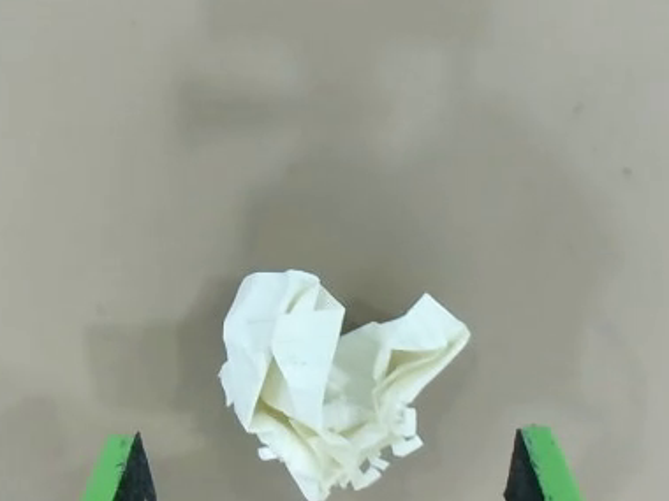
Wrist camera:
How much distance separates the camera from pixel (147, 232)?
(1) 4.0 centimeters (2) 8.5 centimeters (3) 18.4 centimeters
(3) 18.4 centimeters
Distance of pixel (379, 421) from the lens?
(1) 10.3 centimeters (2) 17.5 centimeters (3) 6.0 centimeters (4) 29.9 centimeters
(2) 17.5 centimeters
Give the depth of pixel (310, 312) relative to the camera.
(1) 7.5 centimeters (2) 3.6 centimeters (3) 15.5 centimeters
(3) 15.5 centimeters
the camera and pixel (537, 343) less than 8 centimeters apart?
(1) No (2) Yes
(1) No
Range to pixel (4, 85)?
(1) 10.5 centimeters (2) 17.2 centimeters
(2) 17.2 centimeters
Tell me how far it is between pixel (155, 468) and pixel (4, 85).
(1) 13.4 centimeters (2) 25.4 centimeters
(1) 13.4 centimeters
